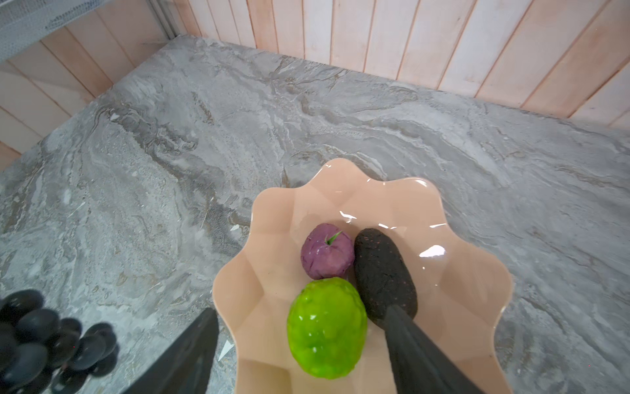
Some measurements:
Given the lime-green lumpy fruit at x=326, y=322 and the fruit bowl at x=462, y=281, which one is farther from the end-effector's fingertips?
The fruit bowl
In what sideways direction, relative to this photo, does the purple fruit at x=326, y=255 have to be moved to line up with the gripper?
Left
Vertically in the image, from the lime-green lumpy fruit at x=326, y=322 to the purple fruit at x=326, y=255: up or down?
Up
